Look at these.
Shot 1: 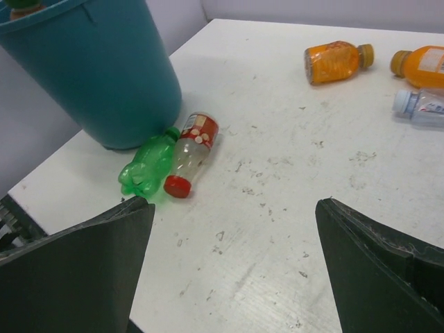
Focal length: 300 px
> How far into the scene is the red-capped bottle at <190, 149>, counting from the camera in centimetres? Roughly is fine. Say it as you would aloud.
forty-eight centimetres
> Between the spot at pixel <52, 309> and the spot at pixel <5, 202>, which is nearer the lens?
the spot at pixel <52, 309>
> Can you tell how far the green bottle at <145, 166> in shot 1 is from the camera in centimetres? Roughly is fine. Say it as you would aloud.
forty-seven centimetres
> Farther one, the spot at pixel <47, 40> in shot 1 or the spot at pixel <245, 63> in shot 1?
the spot at pixel <245, 63> in shot 1
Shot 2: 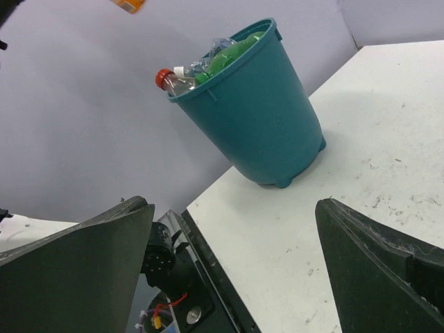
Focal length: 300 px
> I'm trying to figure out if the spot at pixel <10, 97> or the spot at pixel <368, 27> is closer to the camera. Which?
the spot at pixel <10, 97>
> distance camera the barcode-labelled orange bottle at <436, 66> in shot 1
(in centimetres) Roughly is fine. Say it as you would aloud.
forty-two centimetres
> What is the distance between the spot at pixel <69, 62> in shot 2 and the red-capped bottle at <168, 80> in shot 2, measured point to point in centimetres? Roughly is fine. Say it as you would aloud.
twenty-four centimetres
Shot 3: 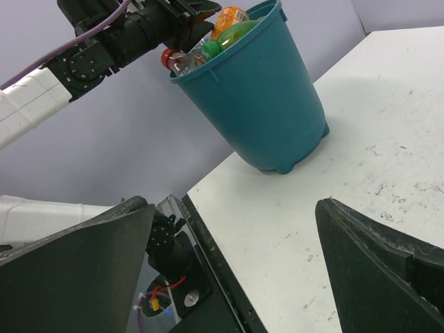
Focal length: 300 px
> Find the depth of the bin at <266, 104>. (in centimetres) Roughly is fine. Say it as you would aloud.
fifty-one centimetres
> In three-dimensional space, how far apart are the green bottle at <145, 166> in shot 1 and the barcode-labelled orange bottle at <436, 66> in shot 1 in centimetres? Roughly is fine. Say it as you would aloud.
forty-six centimetres
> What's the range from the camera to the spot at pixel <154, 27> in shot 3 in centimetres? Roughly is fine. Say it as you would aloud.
forty-four centimetres
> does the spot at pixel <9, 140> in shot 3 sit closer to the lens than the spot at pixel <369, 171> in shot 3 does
yes
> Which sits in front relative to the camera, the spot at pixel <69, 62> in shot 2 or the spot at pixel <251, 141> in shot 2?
the spot at pixel <251, 141> in shot 2
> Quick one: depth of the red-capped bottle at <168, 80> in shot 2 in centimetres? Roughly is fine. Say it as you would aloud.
fifty-eight centimetres
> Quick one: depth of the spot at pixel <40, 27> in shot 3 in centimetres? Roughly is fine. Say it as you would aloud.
sixty-two centimetres
